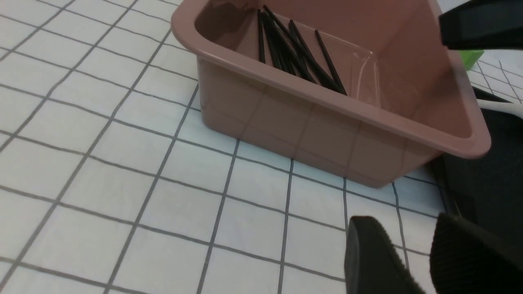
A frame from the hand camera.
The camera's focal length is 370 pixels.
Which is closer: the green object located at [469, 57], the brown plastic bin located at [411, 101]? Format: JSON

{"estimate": "brown plastic bin"}

